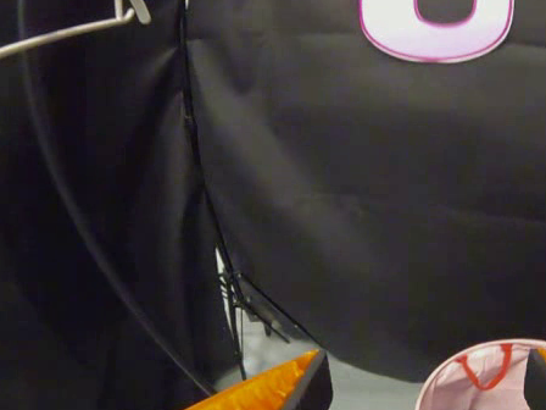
Tell me if the spot at pixel <379, 348> is farther away than the spot at pixel <326, 211>. (Y/N) Answer: Y
how far away is the spot at pixel <322, 18> from the camera in this shot
Answer in cm. Leave out the unit. Answer: 63.7
what depth is the spot at pixel <202, 344> at
Answer in cm. Leave out the unit. Answer: 105.0
Find the distance between the spot at pixel <195, 233> and the camera. Answer in cm. Leave out the unit. Answer: 94.5
Depth-wise, which is further back, the spot at pixel <414, 134> or the spot at pixel <486, 56>? Answer: spot at pixel <414, 134>
Could you tell me how far apart the spot at pixel <322, 18> and the spot at pixel <195, 233> really are, in cm? Leave out the unit. Answer: 60.8
